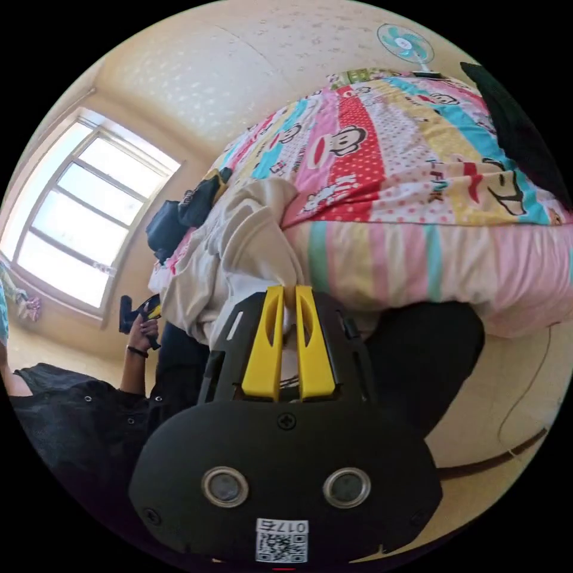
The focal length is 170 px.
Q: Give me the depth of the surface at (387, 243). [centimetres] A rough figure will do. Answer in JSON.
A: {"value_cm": 17}
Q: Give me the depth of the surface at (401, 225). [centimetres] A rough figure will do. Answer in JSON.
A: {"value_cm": 16}
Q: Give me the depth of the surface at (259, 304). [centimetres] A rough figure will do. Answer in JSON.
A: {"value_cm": 10}
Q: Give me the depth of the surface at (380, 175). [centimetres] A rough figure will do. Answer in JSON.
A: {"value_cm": 20}
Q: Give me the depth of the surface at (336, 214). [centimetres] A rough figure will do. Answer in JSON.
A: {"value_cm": 22}
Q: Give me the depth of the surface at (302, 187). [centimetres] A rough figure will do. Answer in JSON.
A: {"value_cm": 32}
